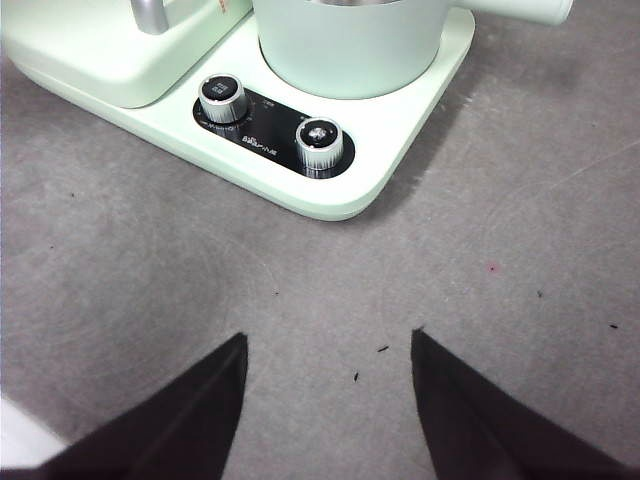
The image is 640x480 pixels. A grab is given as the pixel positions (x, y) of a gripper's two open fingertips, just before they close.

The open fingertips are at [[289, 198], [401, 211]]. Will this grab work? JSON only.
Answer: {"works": false, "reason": "misses"}

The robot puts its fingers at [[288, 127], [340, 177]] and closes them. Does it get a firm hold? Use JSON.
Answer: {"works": true}

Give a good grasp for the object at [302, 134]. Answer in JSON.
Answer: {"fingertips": [[282, 149], [357, 147]]}

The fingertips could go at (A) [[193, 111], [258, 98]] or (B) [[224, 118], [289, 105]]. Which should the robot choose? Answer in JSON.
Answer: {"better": "A", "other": "finger_hits_object"}

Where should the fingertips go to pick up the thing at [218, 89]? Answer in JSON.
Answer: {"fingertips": [[189, 113], [262, 96]]}

